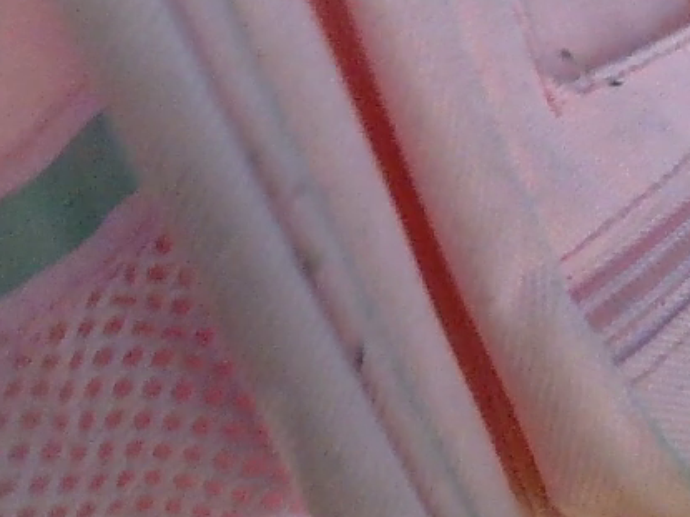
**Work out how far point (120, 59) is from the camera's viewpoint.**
That's 89mm.

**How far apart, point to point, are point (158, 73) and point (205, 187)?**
That's roughly 17mm.

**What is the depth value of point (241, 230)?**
The camera is 89mm from point (241, 230).

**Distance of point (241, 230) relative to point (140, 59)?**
About 28mm, straight-line.

